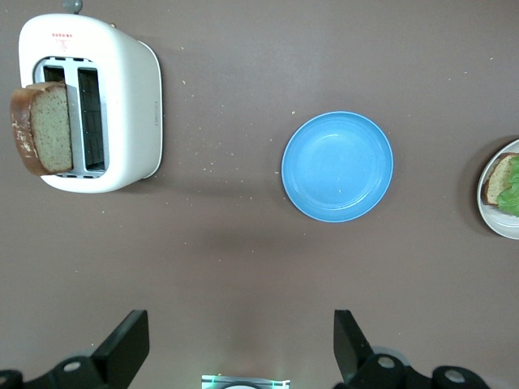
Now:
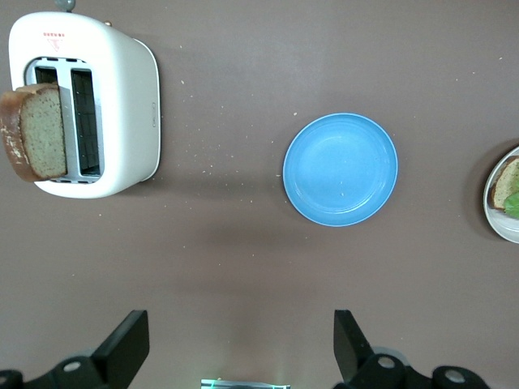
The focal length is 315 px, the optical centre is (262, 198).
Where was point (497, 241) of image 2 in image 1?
[491, 237]
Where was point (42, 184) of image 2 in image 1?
[48, 178]
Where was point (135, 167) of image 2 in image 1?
[139, 163]
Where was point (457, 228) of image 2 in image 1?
[452, 224]
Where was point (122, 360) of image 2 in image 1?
on the gripper
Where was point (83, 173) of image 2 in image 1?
[88, 169]
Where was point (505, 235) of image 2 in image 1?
[499, 230]
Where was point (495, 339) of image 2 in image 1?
[491, 334]
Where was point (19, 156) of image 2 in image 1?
[29, 150]
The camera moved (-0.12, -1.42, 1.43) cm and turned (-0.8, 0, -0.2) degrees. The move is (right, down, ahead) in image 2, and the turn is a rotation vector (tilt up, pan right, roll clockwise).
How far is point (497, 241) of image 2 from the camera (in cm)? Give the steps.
In image 1: (491, 237)
Lens distortion: small
Without the rotation = (491, 237) rotated by (0.8, 0, 0.2) degrees = (490, 233)
Disparity in y = 233 - 241 = -8 px, too small to triangulate
Depth: about 60.1 cm
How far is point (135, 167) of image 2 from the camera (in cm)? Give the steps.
In image 1: (139, 163)
Lens distortion: small
Without the rotation = (139, 163) rotated by (0.8, 0, 0.2) degrees = (139, 158)
Disparity in y = 158 - 167 = -9 px, too small to triangulate
Depth: about 44.7 cm
